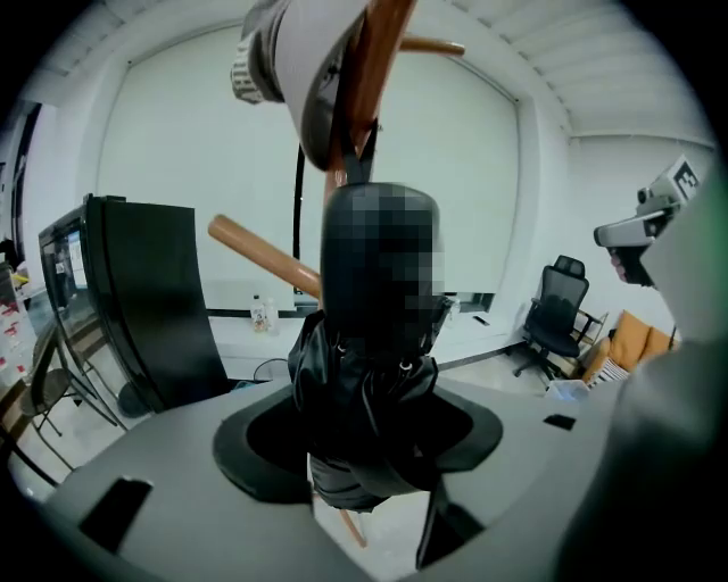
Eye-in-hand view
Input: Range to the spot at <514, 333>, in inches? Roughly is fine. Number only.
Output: 52
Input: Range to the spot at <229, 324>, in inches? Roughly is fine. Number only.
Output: 35
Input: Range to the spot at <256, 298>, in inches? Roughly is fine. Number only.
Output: 36
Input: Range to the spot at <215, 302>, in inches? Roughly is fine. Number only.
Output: 33
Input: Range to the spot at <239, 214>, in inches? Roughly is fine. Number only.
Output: 29
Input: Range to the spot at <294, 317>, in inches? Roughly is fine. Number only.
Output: 42
